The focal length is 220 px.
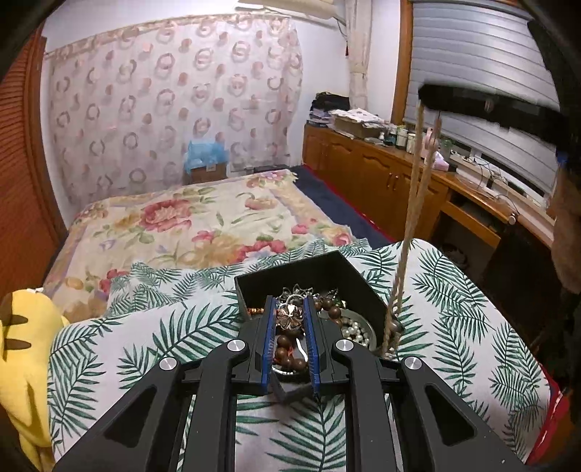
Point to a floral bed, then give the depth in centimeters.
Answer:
(203,221), 91.2 centimeters

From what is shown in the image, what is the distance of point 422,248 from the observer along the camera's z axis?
37.9cm

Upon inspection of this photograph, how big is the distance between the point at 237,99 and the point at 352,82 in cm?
105.6

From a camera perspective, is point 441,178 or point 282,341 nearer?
point 282,341

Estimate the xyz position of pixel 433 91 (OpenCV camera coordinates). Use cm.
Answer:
(7.0, -7.6, 7.2)

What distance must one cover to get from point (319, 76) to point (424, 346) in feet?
7.615

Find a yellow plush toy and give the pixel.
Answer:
(25, 344)

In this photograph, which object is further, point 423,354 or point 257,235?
point 257,235

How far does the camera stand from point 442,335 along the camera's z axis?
23.4 cm

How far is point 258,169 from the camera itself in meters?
2.010

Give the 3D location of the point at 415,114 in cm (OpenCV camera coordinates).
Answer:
(104.1, -110.4, 140.5)

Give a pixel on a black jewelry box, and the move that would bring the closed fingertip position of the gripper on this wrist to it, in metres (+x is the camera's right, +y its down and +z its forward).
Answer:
(328, 271), offset (0.048, -0.006, 0.141)

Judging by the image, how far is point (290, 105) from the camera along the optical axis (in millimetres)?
1792

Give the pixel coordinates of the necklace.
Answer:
(414, 203)

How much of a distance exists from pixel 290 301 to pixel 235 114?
1918 millimetres

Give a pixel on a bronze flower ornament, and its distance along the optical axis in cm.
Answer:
(289, 315), 23.0 cm

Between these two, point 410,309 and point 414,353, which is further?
point 410,309

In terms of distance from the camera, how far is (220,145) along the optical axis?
68.64 inches

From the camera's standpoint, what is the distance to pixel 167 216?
0.925 m

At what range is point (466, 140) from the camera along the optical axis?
1.103 metres

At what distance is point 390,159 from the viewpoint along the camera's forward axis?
51.36 inches

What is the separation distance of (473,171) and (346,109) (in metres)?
1.262

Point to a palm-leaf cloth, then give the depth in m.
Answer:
[152,326], 0.215 m
